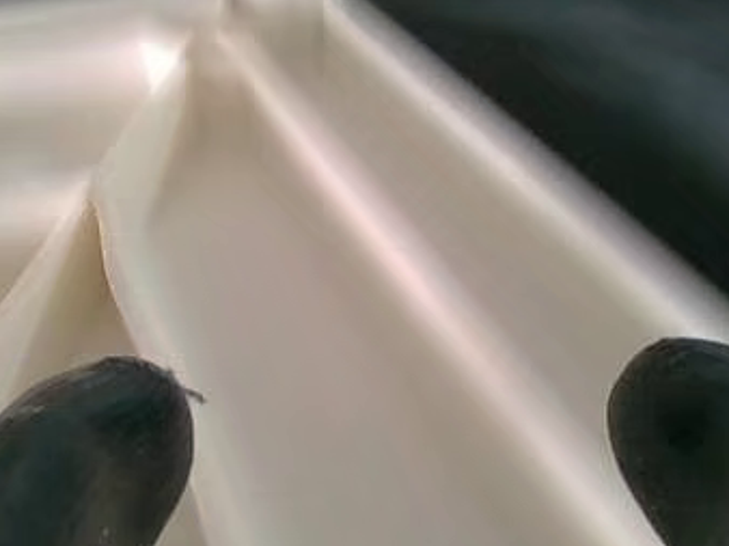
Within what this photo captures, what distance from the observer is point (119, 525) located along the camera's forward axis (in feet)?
0.26

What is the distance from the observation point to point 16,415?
2.95 inches

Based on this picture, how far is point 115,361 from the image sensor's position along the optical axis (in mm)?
92

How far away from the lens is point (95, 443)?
7.5 centimetres

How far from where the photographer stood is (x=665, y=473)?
8.7 cm

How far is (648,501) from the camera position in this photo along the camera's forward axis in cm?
9.3

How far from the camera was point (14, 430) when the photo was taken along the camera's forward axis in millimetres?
71
